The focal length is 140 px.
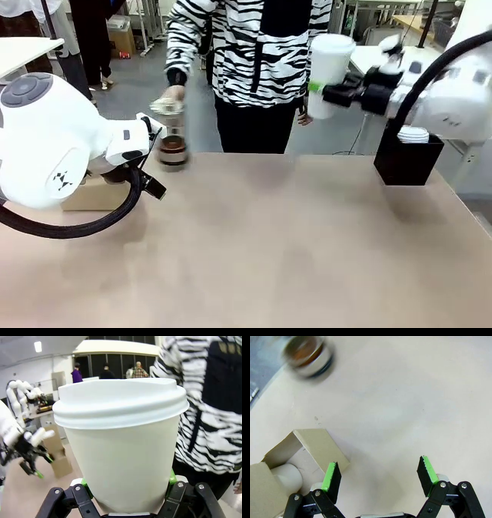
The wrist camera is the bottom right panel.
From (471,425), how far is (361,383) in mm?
229

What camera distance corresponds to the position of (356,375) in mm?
251

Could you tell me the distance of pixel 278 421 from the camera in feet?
0.903

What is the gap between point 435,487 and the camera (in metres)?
0.086

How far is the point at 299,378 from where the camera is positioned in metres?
0.272

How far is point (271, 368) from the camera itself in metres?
1.356

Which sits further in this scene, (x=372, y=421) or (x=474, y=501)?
(x=372, y=421)

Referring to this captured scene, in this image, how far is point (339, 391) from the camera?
255 millimetres

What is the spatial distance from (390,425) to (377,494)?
127mm

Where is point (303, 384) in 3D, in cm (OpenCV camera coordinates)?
(-15.0, -9.9, 26.9)

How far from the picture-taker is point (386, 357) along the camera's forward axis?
9.63 inches

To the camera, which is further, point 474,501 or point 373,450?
point 373,450

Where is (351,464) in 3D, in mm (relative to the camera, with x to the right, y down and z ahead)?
(-35, 65, 244)

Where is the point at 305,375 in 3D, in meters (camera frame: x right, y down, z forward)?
(-0.141, -0.115, 0.256)

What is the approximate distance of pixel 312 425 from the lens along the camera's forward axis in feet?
0.853

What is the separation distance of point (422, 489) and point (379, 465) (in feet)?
0.301

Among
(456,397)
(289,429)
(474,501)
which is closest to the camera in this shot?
(474,501)

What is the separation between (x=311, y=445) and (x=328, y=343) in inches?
9.47

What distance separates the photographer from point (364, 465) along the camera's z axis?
240mm

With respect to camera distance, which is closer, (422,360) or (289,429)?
(422,360)

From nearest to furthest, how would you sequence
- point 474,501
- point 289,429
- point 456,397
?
point 474,501
point 456,397
point 289,429

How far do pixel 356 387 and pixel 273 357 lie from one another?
1.960m

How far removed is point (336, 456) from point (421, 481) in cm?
14.4
